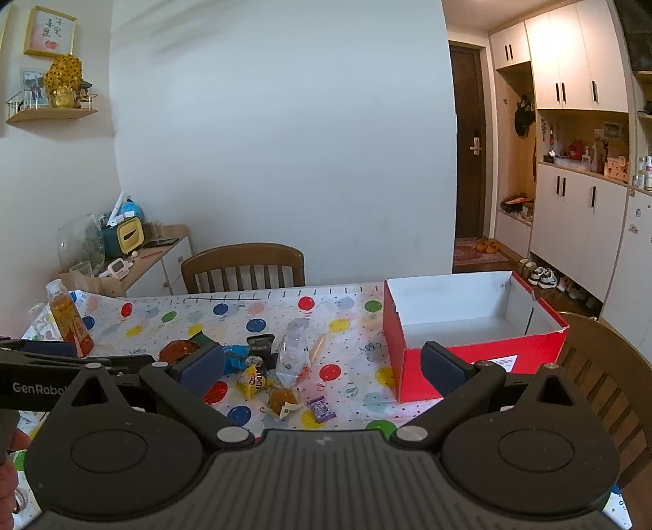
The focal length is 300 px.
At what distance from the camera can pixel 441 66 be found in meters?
1.065

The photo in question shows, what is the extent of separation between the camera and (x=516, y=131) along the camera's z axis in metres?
2.396

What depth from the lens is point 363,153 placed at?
124.0 centimetres

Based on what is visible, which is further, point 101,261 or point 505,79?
point 505,79

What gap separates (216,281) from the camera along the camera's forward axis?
1.096 meters

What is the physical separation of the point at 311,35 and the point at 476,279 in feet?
3.862

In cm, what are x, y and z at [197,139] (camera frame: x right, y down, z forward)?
(-55.5, -59.1, 118.3)

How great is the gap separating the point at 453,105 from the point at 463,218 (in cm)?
202.6

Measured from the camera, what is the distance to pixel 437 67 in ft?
3.502

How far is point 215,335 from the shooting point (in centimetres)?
61.4

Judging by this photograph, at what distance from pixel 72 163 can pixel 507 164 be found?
3405mm

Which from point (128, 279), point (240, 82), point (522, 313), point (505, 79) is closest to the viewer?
point (522, 313)

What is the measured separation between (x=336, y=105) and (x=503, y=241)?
240.6 centimetres

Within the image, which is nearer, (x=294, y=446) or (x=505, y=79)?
(x=294, y=446)

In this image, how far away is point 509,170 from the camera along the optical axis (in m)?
2.574

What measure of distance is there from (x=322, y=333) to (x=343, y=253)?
0.860m

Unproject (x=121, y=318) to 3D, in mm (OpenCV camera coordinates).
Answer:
(-542, 124, 684)

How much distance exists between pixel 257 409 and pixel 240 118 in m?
1.166

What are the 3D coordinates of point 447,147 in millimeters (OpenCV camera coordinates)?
(567, -568, 1228)

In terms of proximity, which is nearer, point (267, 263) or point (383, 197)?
point (267, 263)

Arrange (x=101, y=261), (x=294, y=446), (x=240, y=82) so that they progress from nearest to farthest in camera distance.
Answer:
(x=294, y=446) < (x=101, y=261) < (x=240, y=82)

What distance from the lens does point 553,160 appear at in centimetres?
180.8

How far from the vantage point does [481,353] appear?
0.365m
